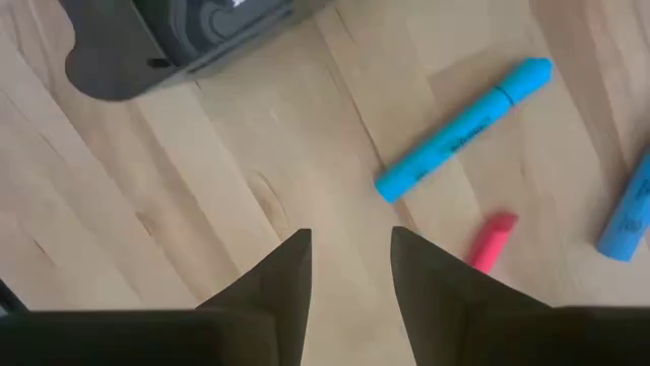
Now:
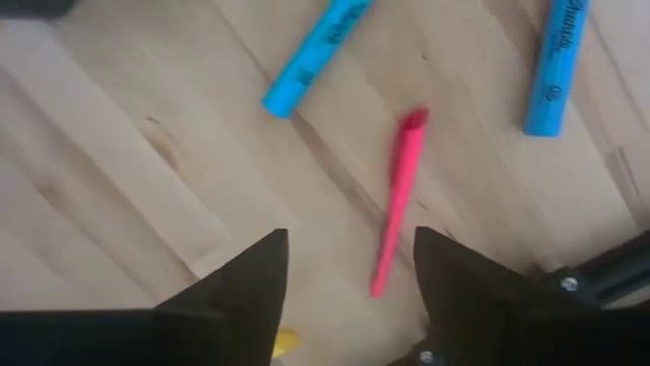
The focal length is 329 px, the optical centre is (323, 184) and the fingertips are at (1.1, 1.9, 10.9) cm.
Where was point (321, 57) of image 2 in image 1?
[439, 161]
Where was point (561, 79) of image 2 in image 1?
[642, 217]
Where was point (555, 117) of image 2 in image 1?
[630, 246]
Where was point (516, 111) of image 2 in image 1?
[593, 229]
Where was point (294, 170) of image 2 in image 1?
[382, 243]
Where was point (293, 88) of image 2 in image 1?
[406, 181]
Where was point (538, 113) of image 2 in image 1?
[616, 238]
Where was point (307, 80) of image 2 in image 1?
[420, 176]
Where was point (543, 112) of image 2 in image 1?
[621, 239]
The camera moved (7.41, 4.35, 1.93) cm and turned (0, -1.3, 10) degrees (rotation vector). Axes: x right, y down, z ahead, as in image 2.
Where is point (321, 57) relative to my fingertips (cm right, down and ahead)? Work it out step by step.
In image 1: (439, 161)
Lens distortion: small
Without the rotation = (439, 161) rotated by (0, 1.3, -10) degrees = (442, 140)
Disparity in x = 442 - 321 = 121 px
Pixels from centre = 442 - 323 = 119 px
Depth = (focal length * move right - pixels from centre * move ahead) / disparity = (329 * 7.41 - 119 * 1.93) / 121 = (2437.89 - 229.67) / 121 = 2208.22 / 121 = 18.2 cm
Right of the camera = (x - centre x) * depth / focal length = (321 - 323) * 18.2 / 329 = -0.1 cm
Down from the camera = (y - centre y) * depth / focal length = (57 - 184) * 18.2 / 329 = -7.0 cm
From the fingertips = (right, down, depth) - fingertips = (-0.1, -7.0, 18.2) - (1.1, 1.9, 10.9) = (-1.2, -8.9, 7.3) cm
Between the fingers? no
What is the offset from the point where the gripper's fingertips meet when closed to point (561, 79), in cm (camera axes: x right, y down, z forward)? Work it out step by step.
In image 1: (642, 217)
Lens distortion: small
Without the rotation = (642, 217) rotated by (0, 1.3, -10) degrees = (658, 160)
Disparity in x = 658 - 561 = 97 px
Pixels from centre = 658 - 323 = 335 px
Depth = (focal length * move right - pixels from centre * move ahead) / disparity = (329 * 7.41 - 335 * 1.93) / 97 = (2437.89 - 646.55) / 97 = 1791.34 / 97 = 18.5 cm
Right of the camera ≈ 13.5 cm
Down from the camera ≈ -6.0 cm
From the fingertips = (right, down, depth) - fingertips = (13.5, -6.0, 18.5) - (1.1, 1.9, 10.9) = (12.4, -7.9, 7.6) cm
Between the fingers? no
